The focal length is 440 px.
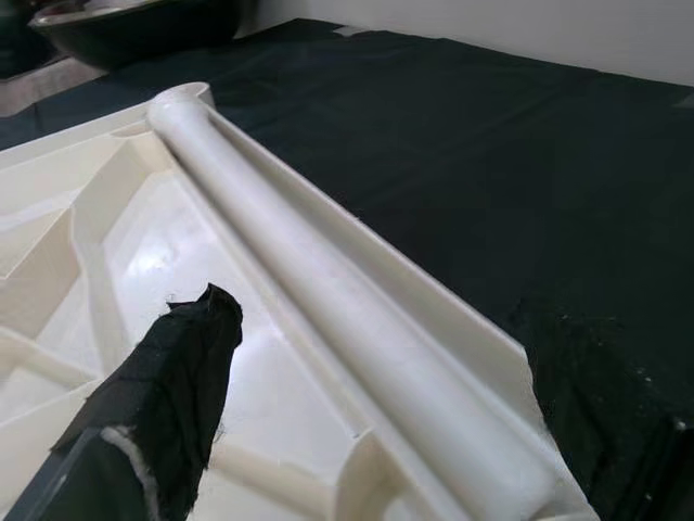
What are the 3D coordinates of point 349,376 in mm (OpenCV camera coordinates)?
(0, 41, 158)

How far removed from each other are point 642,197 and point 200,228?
0.26 m

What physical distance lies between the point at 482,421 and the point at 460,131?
0.26m

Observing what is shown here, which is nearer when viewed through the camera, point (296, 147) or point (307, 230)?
point (307, 230)

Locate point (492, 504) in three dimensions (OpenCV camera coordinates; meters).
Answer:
(0.036, 0.061, 0.110)

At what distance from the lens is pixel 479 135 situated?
0.33 metres

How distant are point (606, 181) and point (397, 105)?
0.20m

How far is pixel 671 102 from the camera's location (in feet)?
1.05

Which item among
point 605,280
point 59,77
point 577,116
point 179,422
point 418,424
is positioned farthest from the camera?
point 59,77

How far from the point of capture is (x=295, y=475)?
137 millimetres

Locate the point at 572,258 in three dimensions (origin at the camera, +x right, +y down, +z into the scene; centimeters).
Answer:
(10.9, -0.1, 21.6)

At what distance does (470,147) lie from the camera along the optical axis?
1.047 ft

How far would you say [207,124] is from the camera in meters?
0.35

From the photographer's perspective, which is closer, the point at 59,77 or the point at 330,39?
the point at 330,39

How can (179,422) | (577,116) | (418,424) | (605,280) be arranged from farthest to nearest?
(577,116) > (605,280) > (418,424) > (179,422)

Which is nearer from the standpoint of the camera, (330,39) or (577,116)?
(577,116)

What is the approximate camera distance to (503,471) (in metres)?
0.12

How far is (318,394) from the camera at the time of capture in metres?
0.16

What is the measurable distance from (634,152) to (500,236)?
0.12 m

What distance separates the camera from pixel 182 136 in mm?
334

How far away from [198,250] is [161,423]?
0.667ft

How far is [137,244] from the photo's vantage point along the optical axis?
27.4 cm

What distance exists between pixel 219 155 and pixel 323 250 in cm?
13.3
